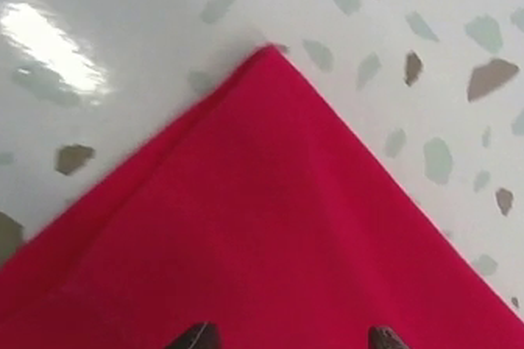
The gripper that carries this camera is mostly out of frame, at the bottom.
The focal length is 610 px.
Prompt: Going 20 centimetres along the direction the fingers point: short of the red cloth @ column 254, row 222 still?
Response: No

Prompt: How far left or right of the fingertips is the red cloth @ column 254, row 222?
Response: Left: 1.5 centimetres

